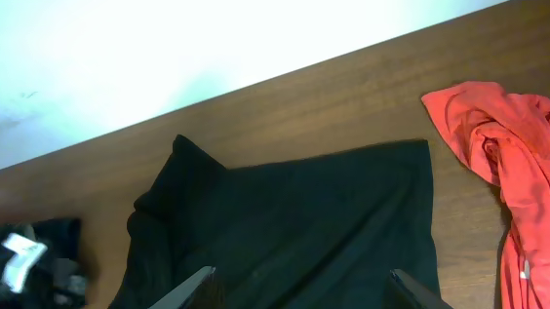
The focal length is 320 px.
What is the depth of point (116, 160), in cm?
72.2
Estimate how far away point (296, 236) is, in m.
0.52
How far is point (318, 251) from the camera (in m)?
0.50
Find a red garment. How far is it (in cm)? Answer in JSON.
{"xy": [512, 135], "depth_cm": 42.7}
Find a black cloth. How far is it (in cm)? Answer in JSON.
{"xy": [304, 226], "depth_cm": 52.4}
